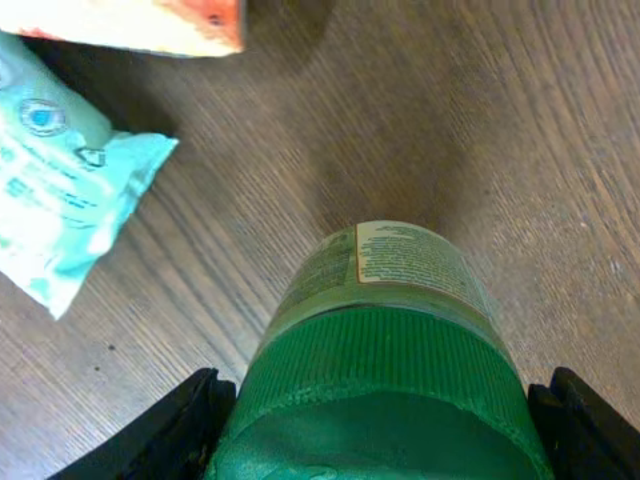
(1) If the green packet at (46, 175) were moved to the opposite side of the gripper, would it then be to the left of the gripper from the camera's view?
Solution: no
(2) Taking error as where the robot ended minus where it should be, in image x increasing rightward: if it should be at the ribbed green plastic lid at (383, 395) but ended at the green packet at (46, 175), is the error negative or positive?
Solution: negative
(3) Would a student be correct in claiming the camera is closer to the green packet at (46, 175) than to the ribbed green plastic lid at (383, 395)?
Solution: no
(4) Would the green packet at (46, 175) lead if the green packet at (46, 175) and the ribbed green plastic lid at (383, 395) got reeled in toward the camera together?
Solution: no
